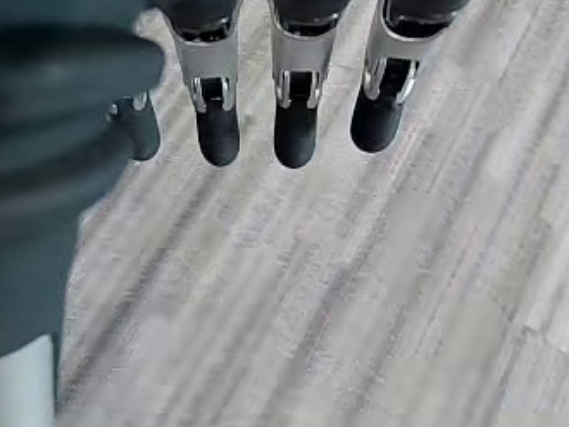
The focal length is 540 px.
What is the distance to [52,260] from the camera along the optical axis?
59 millimetres

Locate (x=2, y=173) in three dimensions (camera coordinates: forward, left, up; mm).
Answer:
(49, 26, 4)

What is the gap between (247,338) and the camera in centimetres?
55.4

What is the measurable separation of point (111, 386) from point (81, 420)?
0.133ft

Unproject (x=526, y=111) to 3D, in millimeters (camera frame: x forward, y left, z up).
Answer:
(789, -324, 133)

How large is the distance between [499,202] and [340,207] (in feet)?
0.747

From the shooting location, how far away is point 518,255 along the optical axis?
716 mm

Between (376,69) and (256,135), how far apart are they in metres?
0.484

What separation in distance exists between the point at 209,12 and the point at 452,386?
616 millimetres

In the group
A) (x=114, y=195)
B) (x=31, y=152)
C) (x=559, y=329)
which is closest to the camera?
(x=31, y=152)

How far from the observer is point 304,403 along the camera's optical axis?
21.89 inches

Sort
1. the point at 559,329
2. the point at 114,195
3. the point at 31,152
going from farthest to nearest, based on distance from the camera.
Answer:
the point at 559,329 > the point at 114,195 > the point at 31,152

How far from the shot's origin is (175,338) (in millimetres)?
528

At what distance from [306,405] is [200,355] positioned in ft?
0.415

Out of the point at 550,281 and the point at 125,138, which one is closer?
the point at 125,138

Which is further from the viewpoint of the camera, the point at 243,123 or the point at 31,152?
the point at 243,123

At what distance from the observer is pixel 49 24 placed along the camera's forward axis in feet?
0.162

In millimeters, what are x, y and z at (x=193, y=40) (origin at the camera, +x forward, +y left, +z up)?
(129, 21, 38)

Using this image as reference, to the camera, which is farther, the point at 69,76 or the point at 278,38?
the point at 278,38

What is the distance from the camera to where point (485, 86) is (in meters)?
0.772

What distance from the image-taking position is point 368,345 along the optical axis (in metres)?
0.603

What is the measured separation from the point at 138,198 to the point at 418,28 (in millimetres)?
477

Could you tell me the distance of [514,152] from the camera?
2.494ft
